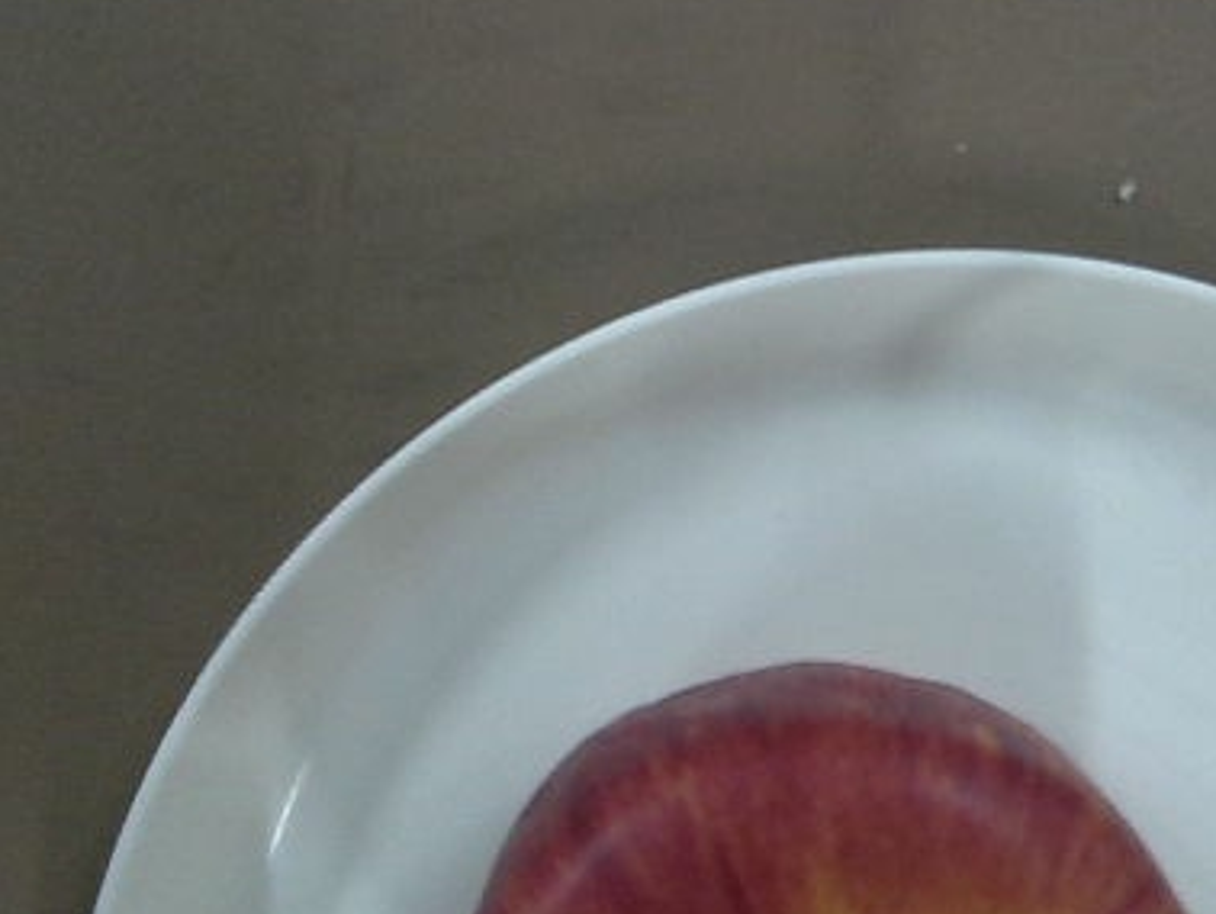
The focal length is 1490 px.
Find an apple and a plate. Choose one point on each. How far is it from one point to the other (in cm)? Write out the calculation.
Apple: pixel (818, 893), depth ~ 12.1 cm
Plate: pixel (973, 474), depth ~ 16.7 cm
Offset across the image ~ 3.5 cm
Depth offset = 16.7 - 12.1 = 4.6 cm
Total distance = sqrt(offset across the image**2 + depth offset**2) = sqrt(3.5**2 + 4.6**2) = 5.8 cm
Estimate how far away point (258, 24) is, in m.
0.18
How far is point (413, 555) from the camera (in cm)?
16.0
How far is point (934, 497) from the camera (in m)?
0.17
